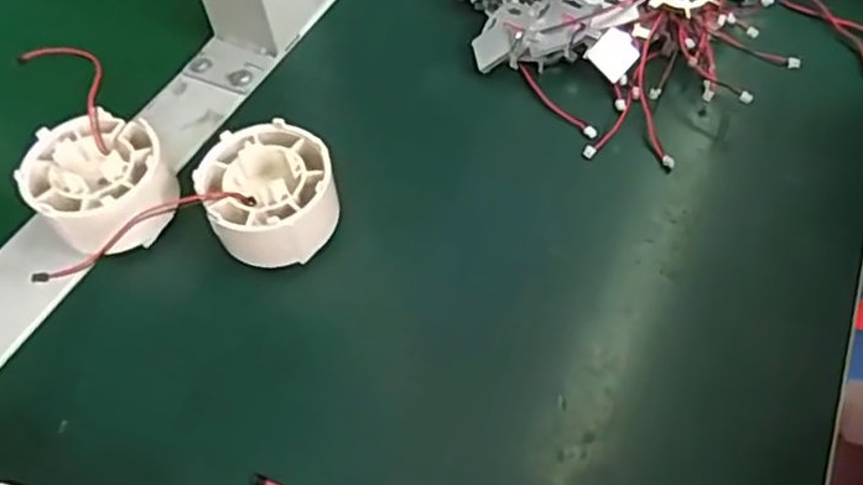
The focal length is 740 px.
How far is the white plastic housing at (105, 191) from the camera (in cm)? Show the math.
Edge pixels: (15, 182), (177, 182)
Actual size ≈ 6.8 cm
Apparent size = 177 - 15 = 162 px
Depth = focal length × actual size / apparent size = 740 × 6.8 / 162 = 31.1 cm
